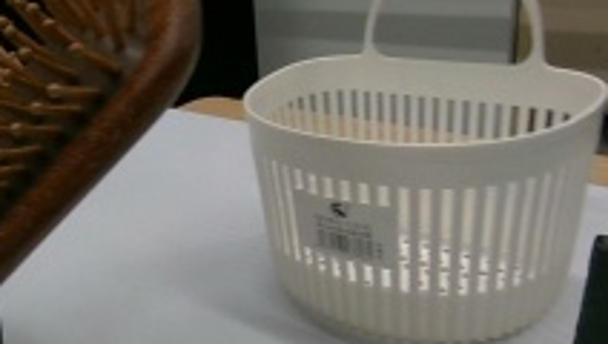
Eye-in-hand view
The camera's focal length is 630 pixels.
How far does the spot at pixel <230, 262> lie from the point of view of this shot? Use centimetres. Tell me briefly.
Along the camera's viewing axis, the spot at pixel <230, 262> is 36.0 cm out.
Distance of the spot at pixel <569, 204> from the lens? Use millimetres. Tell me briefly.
The spot at pixel <569, 204> is at a depth of 270 mm.
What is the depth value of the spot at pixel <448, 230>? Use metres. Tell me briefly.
The spot at pixel <448, 230> appears at a camera distance of 0.251 m.
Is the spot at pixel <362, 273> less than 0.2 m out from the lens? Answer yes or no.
No
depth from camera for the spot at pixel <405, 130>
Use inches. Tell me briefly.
The spot at pixel <405, 130> has a depth from the camera of 14.0 in.
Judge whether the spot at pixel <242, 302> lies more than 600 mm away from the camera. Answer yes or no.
No
